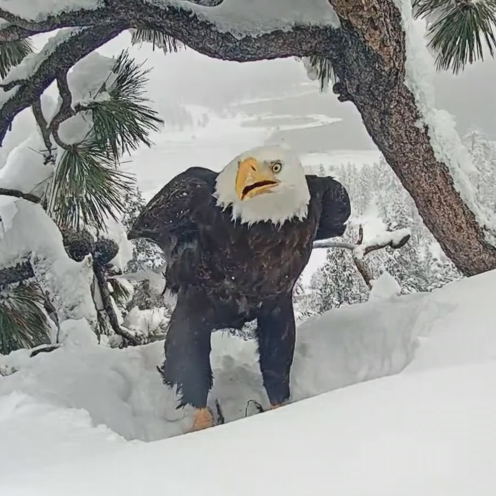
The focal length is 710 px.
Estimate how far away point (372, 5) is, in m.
1.666
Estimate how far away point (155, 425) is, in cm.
177.8
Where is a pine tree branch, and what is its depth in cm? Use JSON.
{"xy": [34, 89], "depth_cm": 200.2}
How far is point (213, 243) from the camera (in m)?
1.602
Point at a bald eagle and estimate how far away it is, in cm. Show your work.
Location: (237, 260)
Edges: (192, 430), (273, 146)
Size in pixels = sqrt((273 - 192)^2 + (430 - 146)^2) = 295 px
True size: about 67.6 cm
Depth = focal length * true size / size in pixels = 710 * 67.6 / 295 = 162.7 cm
